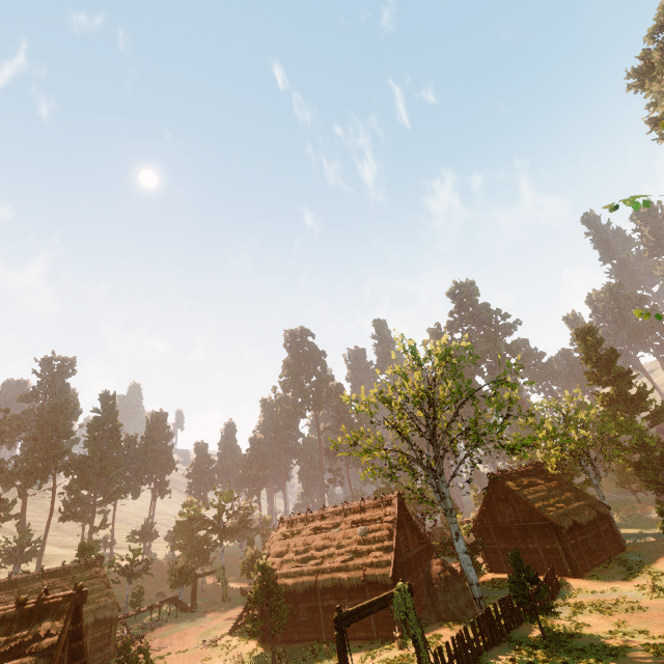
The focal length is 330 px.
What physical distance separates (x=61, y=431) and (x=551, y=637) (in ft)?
247

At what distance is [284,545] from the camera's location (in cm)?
2884

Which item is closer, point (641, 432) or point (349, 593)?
point (349, 593)

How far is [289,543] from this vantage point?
94.4 feet

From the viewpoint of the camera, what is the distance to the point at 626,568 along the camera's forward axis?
2464 centimetres

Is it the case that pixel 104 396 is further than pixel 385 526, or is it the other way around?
pixel 104 396

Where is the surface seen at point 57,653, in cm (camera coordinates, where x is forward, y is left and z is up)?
(1338, 1106, -1294)

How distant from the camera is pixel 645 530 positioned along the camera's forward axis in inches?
1431

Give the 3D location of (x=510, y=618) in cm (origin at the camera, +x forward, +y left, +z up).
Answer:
(1756, -947, -1518)

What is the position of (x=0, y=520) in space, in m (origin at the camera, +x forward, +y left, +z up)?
(50.22, 50.14, -28.48)

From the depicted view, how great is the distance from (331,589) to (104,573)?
2518 centimetres

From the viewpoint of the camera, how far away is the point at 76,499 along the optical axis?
195 feet

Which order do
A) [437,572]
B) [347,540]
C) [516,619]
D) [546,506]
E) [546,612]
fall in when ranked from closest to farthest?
[546,612] < [516,619] < [437,572] < [347,540] < [546,506]

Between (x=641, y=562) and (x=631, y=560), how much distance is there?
2.49 feet

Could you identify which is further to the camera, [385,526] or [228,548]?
[228,548]

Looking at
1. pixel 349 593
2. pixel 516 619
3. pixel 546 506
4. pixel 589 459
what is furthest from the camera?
pixel 589 459

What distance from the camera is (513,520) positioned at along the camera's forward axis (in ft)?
97.7

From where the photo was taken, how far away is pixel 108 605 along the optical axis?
30672 mm

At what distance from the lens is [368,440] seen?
26469 millimetres

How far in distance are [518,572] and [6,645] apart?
22.9m

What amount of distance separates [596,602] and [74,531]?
102 m

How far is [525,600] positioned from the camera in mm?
16141

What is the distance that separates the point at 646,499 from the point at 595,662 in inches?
2103
